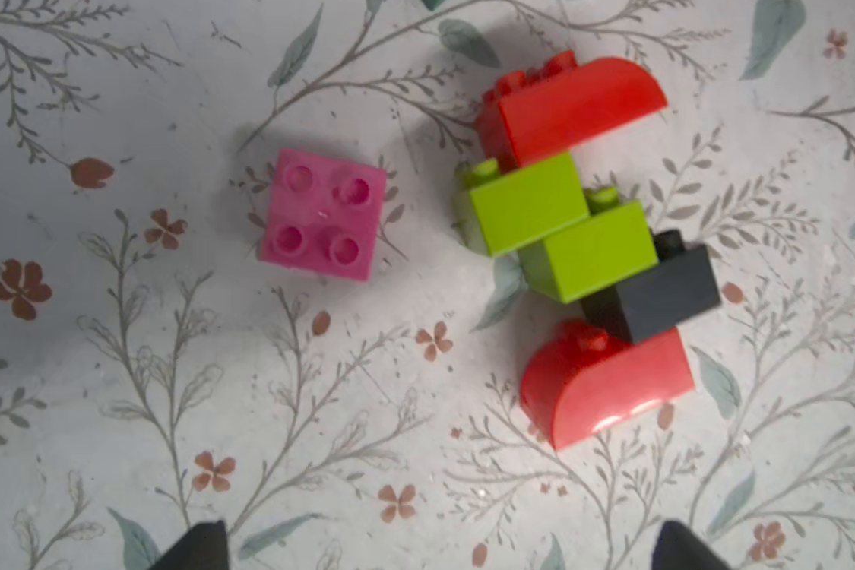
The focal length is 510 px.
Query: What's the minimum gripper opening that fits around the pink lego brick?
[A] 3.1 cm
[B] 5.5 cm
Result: A
